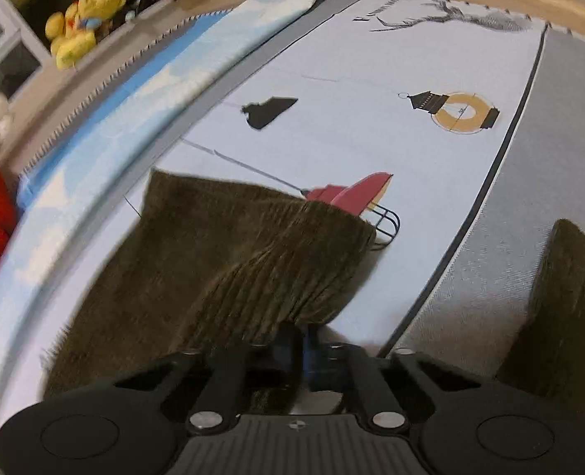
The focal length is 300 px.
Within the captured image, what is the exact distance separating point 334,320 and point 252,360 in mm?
61

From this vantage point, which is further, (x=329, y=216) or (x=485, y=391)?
(x=329, y=216)

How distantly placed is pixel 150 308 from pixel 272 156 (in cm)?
14.4

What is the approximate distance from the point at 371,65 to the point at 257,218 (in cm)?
21.0

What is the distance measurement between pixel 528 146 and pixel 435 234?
100 millimetres

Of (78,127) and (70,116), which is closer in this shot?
(78,127)

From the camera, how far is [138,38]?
2.658 ft

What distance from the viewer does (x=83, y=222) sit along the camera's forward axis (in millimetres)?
327

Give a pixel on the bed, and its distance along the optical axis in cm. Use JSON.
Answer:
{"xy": [343, 129], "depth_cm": 22.6}

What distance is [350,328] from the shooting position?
0.14 metres

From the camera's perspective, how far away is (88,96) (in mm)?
793

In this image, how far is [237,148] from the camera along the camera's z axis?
0.26 metres

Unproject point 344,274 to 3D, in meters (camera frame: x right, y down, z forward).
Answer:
(0.024, 0.017, 0.140)

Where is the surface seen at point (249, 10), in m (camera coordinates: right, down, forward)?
(-0.095, -0.497, 0.539)

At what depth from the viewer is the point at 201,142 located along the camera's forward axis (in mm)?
297

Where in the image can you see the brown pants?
(235, 265)

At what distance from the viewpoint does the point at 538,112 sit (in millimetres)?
166

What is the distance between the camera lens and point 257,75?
34.2 centimetres

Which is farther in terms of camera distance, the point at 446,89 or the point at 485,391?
the point at 446,89
